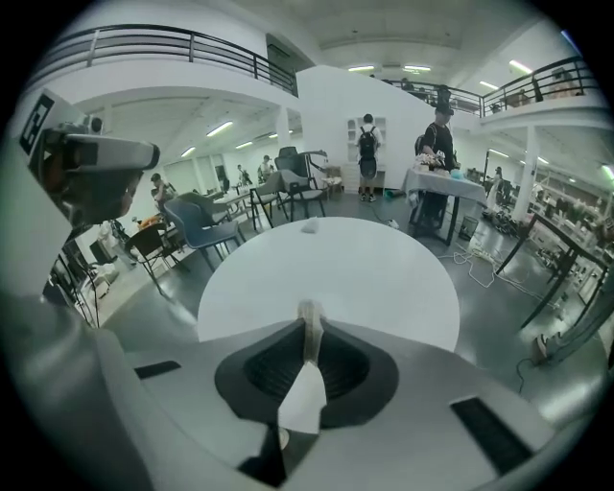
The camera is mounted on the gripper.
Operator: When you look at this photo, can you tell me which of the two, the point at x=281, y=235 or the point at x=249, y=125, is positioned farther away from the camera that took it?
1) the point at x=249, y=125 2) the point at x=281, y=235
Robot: 1
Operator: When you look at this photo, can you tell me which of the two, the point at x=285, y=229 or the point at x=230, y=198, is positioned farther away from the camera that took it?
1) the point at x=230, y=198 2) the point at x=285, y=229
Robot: 1
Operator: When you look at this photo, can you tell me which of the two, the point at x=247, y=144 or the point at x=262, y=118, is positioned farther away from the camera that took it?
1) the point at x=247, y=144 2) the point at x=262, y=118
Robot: 1
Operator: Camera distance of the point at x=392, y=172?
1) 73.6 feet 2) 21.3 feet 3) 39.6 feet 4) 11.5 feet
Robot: 4
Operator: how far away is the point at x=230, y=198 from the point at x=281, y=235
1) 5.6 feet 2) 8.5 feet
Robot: 2
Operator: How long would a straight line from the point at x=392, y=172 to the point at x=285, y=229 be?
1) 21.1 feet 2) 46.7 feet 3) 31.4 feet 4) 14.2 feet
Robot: 4
